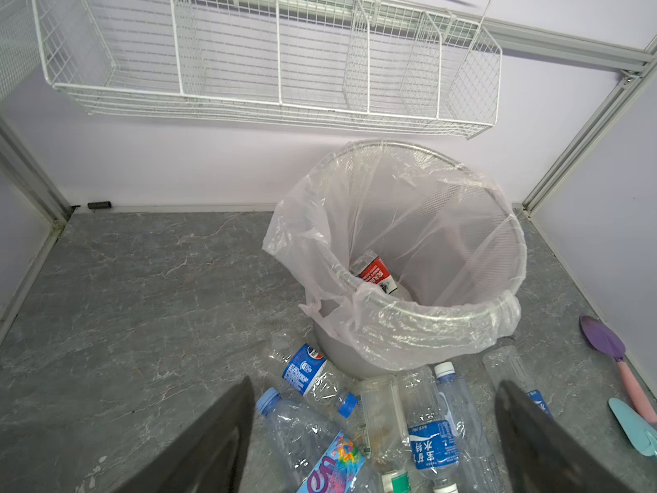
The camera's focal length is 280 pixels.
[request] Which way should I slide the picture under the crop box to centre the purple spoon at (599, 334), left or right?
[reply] left
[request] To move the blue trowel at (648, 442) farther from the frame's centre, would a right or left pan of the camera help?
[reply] left
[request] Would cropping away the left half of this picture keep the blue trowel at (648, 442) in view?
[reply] yes
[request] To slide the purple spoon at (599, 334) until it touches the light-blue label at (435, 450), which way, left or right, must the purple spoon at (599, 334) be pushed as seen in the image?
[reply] left
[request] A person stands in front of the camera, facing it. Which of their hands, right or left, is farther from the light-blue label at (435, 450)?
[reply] right
